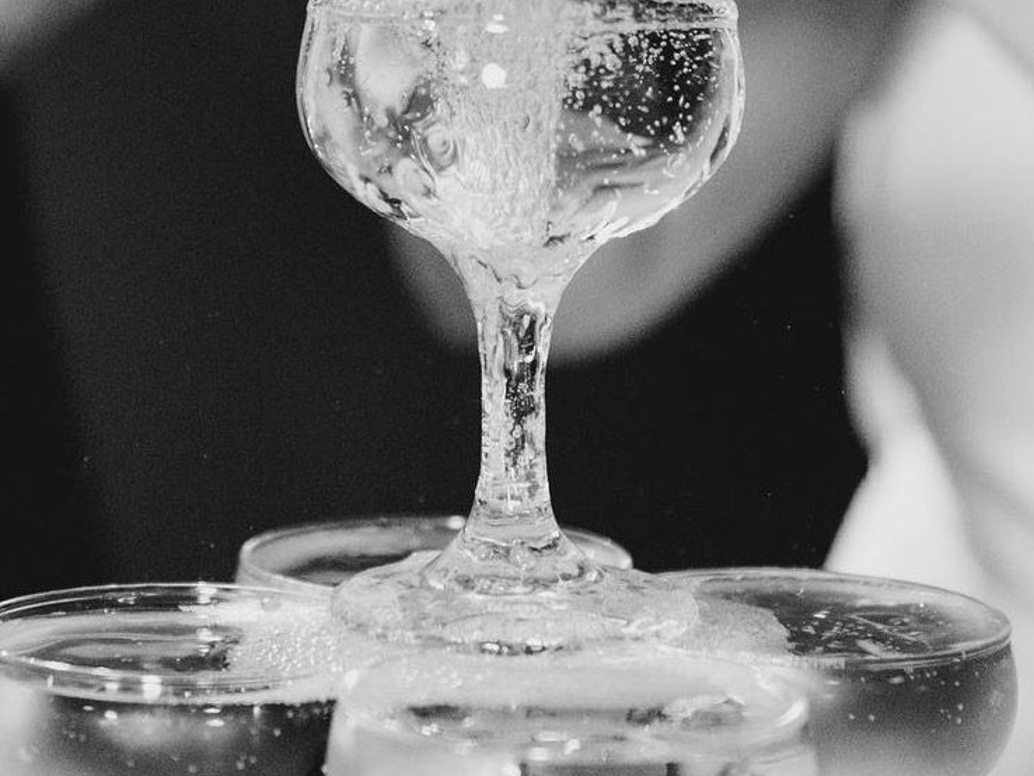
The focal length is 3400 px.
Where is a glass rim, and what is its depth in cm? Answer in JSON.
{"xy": [405, 663], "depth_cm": 62.4}
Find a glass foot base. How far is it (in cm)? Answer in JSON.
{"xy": [512, 605], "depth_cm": 66.8}
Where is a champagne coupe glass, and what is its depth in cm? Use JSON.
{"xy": [516, 222], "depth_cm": 68.7}
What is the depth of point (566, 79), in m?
0.672
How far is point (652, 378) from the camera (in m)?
0.985
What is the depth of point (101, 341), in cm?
97.1
